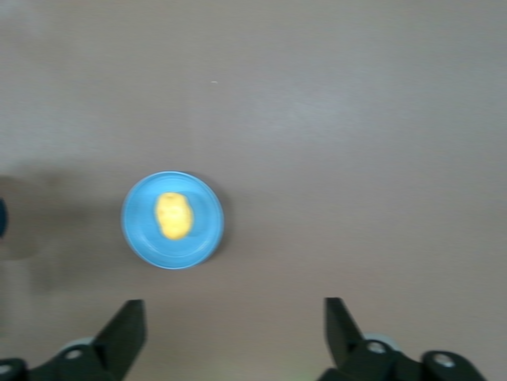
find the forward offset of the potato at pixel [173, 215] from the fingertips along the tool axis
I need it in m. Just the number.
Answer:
0.413
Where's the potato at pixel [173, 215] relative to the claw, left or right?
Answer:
left
